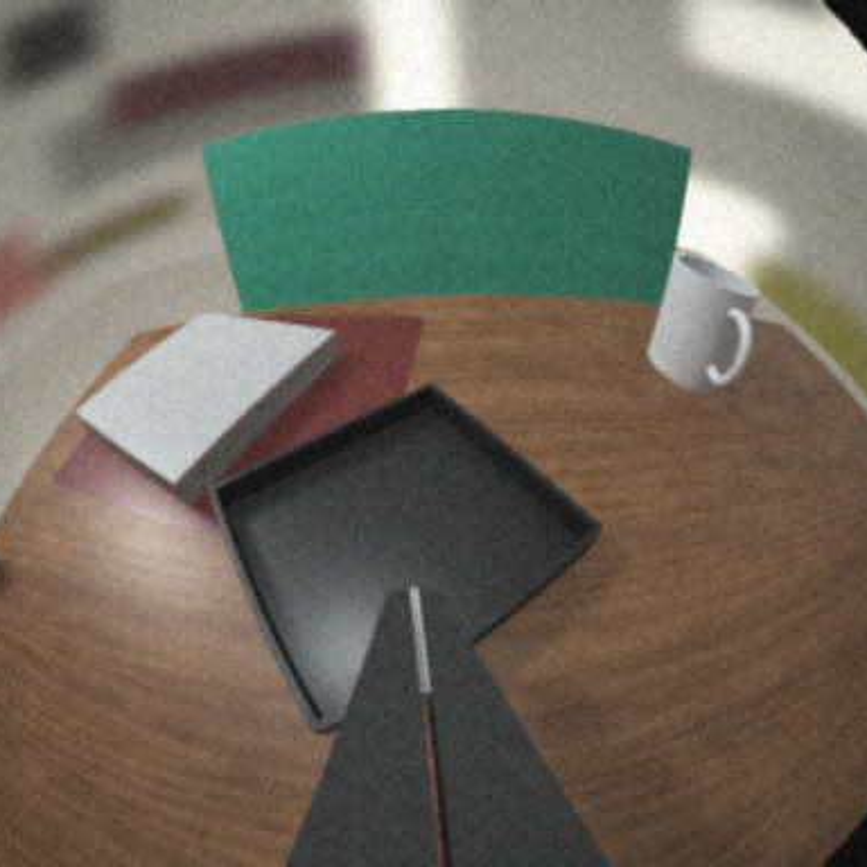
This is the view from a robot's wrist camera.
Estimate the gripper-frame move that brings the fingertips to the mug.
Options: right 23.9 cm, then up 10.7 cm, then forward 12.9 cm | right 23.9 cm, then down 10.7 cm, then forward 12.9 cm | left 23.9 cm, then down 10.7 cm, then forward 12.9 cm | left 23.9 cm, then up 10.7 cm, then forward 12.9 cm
right 23.9 cm, then up 10.7 cm, then forward 12.9 cm
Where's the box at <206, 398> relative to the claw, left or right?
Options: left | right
left
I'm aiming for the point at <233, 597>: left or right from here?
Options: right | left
left
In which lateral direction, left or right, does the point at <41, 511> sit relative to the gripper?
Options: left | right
left
